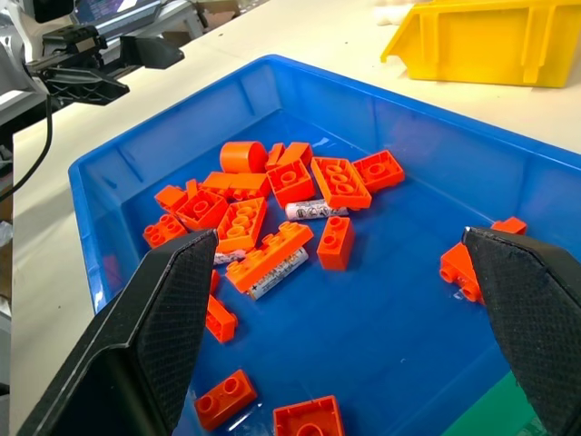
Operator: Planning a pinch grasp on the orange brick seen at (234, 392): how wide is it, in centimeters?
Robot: 1.7 centimeters
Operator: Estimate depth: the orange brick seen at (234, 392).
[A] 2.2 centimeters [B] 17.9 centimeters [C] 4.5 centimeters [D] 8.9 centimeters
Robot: B
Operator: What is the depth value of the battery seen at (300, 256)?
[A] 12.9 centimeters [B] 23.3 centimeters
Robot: B
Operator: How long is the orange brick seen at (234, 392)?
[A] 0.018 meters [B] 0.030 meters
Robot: B
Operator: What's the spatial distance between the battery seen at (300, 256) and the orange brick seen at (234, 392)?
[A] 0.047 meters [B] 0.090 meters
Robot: B
